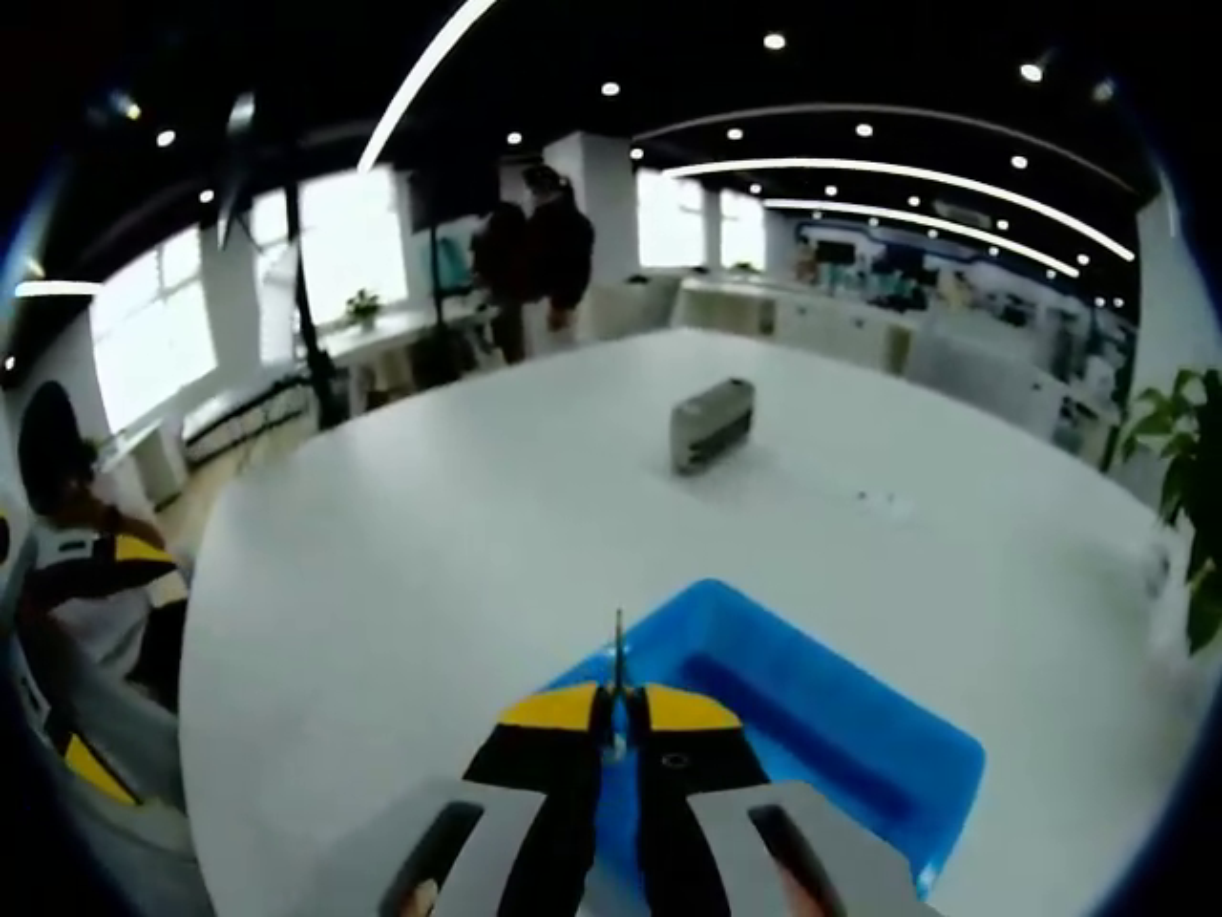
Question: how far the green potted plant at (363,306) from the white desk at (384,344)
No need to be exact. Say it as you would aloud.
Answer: One hundred eleven centimetres.

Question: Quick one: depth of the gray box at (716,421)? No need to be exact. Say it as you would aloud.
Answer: Thirty-seven centimetres.

